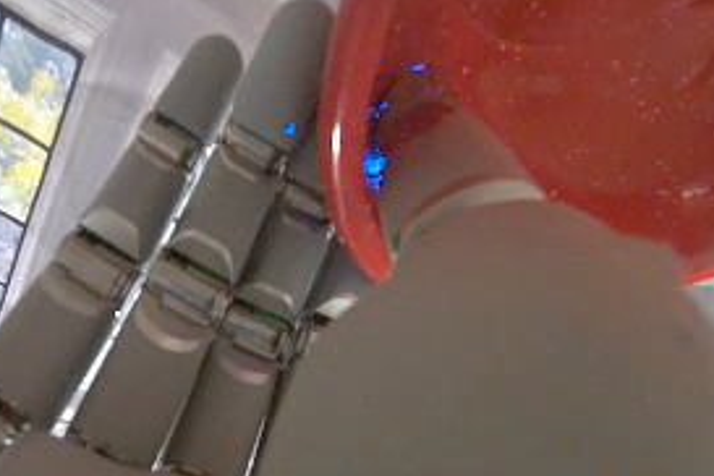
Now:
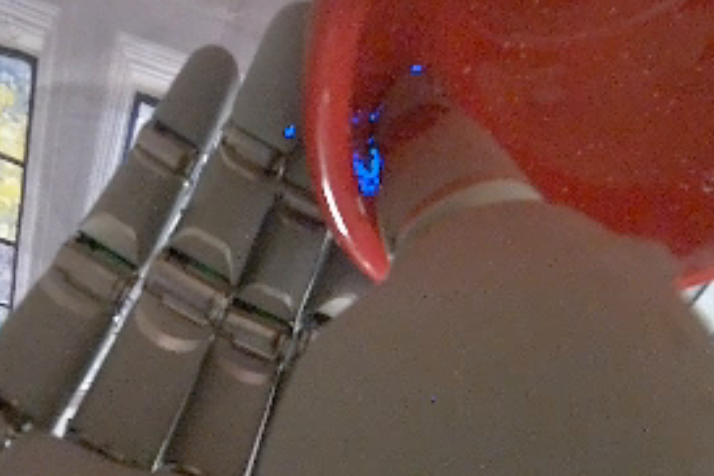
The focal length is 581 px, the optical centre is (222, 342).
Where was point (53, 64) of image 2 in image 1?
[98, 64]
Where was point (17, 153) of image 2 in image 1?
[45, 138]
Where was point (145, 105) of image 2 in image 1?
hidden
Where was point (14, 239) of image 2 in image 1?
[24, 220]
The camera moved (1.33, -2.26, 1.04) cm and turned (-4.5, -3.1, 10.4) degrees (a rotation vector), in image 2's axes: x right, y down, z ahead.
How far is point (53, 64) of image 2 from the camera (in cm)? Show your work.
In image 1: (98, 64)
Lens distortion: small, but non-square pixels can throw off triangulation
Depth ≈ 37.3 cm
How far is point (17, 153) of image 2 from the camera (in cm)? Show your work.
In image 1: (45, 138)
Lens distortion: small, but non-square pixels can throw off triangulation
Depth ≈ 40.8 cm
